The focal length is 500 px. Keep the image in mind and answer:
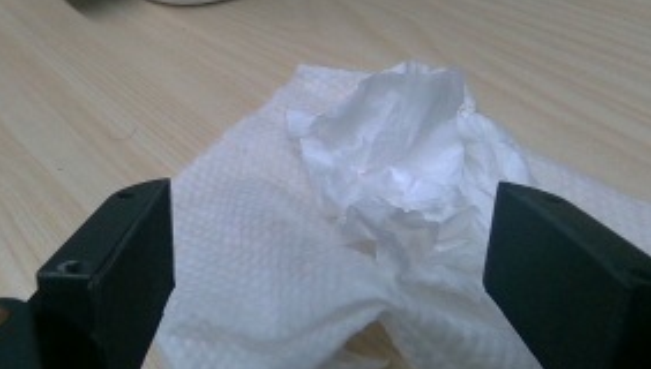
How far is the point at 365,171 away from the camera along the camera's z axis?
0.509 ft

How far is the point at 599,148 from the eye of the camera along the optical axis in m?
0.18

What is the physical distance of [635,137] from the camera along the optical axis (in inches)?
7.29

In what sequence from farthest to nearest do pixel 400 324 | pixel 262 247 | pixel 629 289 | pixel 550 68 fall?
pixel 550 68, pixel 262 247, pixel 400 324, pixel 629 289

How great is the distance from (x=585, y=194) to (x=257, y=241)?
10.7cm

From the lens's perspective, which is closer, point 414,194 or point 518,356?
point 518,356

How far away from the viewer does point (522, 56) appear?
0.21 metres

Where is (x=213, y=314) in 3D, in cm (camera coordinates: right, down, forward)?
(-3.0, 3.4, 13.0)

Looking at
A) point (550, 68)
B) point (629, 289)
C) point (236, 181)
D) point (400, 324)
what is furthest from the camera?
point (550, 68)

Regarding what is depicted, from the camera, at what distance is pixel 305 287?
0.409 feet

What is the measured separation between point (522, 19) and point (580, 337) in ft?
0.60

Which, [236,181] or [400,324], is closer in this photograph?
[400,324]

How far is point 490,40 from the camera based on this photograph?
0.720ft

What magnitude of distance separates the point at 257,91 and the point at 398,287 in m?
0.12

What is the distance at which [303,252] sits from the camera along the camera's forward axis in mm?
137

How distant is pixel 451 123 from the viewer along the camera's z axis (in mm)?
164

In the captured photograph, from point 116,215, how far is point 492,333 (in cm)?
8.7

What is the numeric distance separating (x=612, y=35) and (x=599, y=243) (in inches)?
6.90

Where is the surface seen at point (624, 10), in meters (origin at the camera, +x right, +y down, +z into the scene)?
(0.129, -0.076, 0.228)

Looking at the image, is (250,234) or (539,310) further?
(250,234)

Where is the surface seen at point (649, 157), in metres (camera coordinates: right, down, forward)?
(0.109, -0.009, 0.179)

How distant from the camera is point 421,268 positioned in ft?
0.39

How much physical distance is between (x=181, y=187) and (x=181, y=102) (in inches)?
1.81
